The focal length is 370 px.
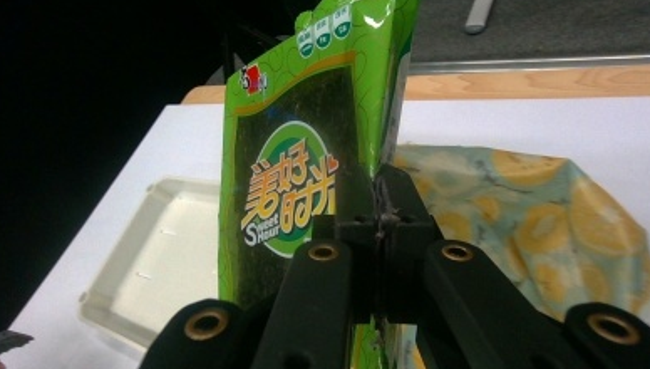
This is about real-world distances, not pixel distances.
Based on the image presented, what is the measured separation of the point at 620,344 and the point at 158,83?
151.8 cm

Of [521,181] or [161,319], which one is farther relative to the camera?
[161,319]

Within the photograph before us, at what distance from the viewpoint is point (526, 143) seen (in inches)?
14.13

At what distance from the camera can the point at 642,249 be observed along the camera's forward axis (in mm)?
214

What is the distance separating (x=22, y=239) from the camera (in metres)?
1.019

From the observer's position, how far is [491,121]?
1.279 feet

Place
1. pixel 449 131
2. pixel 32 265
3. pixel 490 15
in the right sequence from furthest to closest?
1. pixel 490 15
2. pixel 32 265
3. pixel 449 131

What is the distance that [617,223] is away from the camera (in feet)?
0.720

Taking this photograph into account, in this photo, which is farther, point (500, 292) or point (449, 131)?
point (449, 131)

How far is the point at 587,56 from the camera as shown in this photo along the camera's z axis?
3.578 ft

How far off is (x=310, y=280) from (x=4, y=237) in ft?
4.139

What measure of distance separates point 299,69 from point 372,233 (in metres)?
0.097

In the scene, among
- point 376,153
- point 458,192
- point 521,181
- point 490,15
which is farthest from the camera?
point 490,15

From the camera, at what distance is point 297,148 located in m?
0.153

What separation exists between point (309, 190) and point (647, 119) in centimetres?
35.0

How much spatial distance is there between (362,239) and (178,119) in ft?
2.191

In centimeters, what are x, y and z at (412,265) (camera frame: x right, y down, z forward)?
(1.9, 1.7, 7.8)

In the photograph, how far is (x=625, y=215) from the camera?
0.222m

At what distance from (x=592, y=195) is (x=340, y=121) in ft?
0.652

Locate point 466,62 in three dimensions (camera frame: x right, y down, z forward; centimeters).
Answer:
(51.0, -43.7, 128.9)

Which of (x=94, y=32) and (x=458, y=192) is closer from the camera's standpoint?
(x=458, y=192)

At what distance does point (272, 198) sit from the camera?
0.542 ft

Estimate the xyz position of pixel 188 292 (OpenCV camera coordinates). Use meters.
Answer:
(-0.165, 0.131, 0.447)
